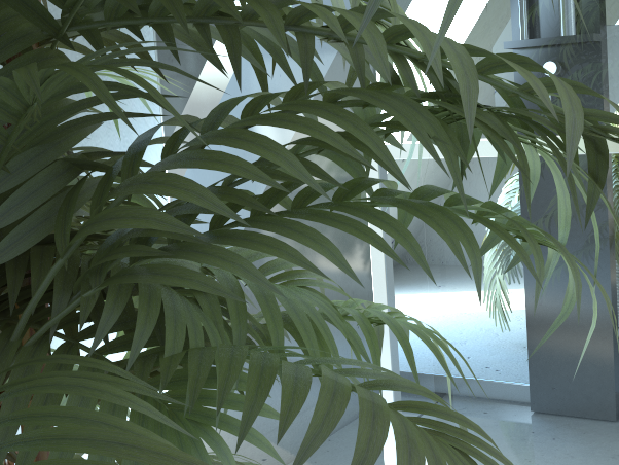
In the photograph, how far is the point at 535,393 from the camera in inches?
65.3

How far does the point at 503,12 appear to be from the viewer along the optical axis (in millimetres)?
1576

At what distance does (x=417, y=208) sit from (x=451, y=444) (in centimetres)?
15

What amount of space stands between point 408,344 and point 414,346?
1.19 m

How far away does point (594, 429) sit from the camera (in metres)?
1.61

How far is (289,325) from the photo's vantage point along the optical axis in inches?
23.9

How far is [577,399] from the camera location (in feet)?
5.30

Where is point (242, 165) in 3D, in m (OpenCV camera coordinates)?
(-0.03, -0.03, 0.47)

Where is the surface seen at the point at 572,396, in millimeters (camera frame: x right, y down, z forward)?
(468, 292, 1621)

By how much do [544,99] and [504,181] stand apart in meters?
1.21

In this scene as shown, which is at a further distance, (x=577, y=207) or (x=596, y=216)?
(x=596, y=216)

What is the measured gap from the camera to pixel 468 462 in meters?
0.43

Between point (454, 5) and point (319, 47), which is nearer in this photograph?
point (454, 5)

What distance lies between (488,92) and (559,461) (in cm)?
68

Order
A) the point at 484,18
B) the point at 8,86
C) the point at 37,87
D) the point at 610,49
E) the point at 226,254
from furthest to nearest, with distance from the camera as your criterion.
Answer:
the point at 484,18 > the point at 610,49 > the point at 226,254 > the point at 8,86 > the point at 37,87

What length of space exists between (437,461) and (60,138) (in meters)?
0.30

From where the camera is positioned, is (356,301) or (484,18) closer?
(356,301)

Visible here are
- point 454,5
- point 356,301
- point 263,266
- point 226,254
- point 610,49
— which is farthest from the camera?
point 610,49

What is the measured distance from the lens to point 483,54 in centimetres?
49

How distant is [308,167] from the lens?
1.66ft

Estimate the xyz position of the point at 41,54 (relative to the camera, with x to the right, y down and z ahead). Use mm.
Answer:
(-165, -110, 565)

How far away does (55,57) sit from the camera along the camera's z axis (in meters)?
0.57

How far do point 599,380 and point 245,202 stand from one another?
125cm
